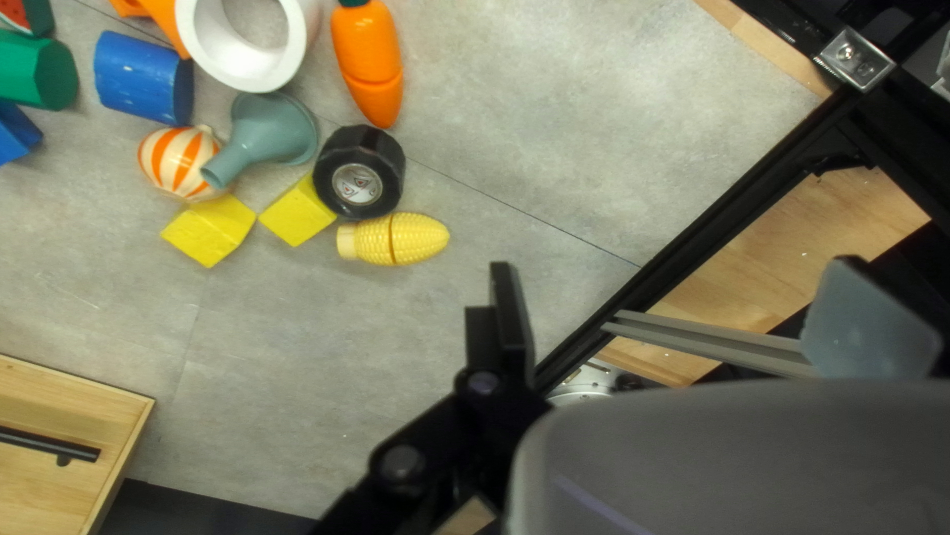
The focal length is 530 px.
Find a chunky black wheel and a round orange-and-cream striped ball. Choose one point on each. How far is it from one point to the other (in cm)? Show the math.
Chunky black wheel: at (360, 173), depth ≈ 32.9 cm
Round orange-and-cream striped ball: at (179, 160), depth ≈ 30.9 cm
Difference in the image plane ≈ 10.1 cm
Depth difference = 32.9 - 30.9 = 2.0 cm
Distance = √(difference in the image plane² + depth difference²) = √(10.1² + 2.0²) = 10.3 cm
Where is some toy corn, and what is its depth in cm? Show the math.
Pixel: (392, 239)
Edge pixels: (337, 238), (449, 238)
Span in the image = 449 - 337 = 112 px
Real span ≈ 7.8 cm
Distance from the camera = focal length × real span / span in the image = 530 × 7.8 / 112 = 36.9 cm
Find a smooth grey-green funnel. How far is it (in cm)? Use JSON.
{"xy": [272, 133], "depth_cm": 32.1}
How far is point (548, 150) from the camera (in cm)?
34.9
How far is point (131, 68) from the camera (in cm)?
28.7
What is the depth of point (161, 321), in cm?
47.7
